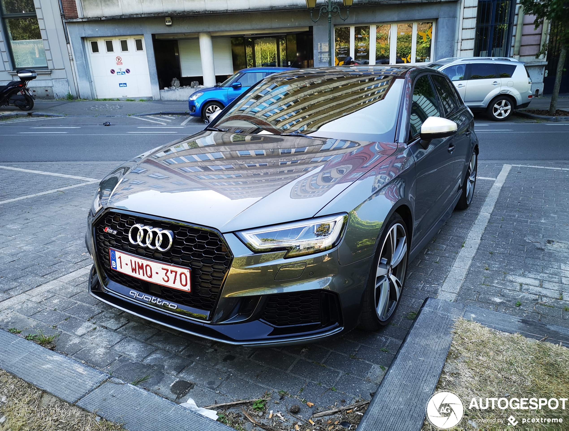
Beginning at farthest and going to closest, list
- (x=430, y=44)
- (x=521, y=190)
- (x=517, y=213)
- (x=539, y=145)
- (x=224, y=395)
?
(x=430, y=44)
(x=539, y=145)
(x=521, y=190)
(x=517, y=213)
(x=224, y=395)

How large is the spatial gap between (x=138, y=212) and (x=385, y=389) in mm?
1571

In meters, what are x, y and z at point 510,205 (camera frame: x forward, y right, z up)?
(5.41, 2.77, 0.13)

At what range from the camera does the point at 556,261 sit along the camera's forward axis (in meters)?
3.81

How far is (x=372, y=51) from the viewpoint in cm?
1966

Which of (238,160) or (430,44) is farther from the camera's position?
(430,44)

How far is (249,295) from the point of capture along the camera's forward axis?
2.17 metres

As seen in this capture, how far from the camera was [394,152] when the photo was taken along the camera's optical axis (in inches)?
116

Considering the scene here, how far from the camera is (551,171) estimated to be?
7090 millimetres

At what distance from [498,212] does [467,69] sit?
9.71 meters

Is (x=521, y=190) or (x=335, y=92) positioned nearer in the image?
(x=335, y=92)

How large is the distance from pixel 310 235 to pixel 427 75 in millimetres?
2559

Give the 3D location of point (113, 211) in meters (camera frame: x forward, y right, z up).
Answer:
(2.47, -0.96, 0.02)

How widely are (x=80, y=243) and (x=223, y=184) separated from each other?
8.11 feet

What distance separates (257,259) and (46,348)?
1478 millimetres

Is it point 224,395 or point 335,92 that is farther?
point 335,92

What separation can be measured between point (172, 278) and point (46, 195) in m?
4.64

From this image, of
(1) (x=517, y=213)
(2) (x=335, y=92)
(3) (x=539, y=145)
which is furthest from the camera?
(3) (x=539, y=145)

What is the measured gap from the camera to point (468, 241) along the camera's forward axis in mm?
4332

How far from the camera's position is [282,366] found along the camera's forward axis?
252 centimetres

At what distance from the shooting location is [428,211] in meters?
3.43

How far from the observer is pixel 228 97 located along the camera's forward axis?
13.7 metres

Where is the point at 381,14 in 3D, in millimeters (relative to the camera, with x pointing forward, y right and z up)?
(18953, 4153, 8647)
